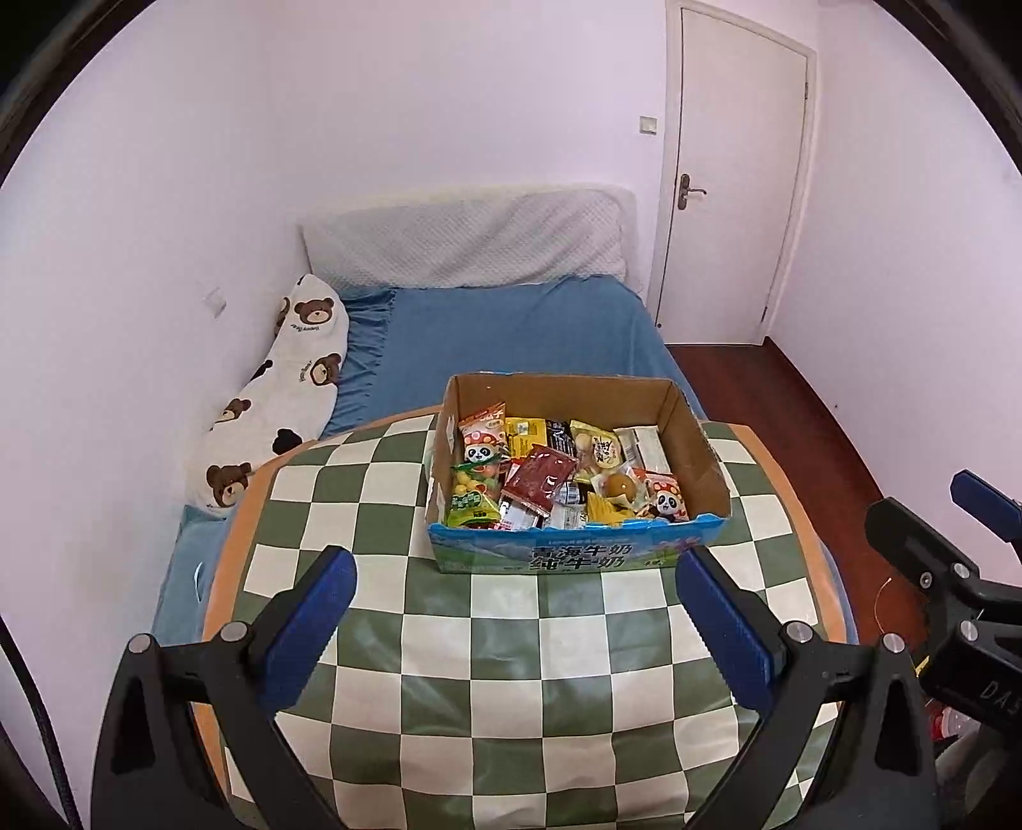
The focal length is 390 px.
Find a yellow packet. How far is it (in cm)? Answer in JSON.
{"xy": [527, 433], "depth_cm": 54.0}
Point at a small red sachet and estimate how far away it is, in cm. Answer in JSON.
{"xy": [541, 474], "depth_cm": 47.7}
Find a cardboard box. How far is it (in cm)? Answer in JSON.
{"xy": [601, 401], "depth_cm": 56.3}
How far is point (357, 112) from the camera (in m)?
1.13
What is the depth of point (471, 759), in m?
0.31
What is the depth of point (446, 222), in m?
1.51
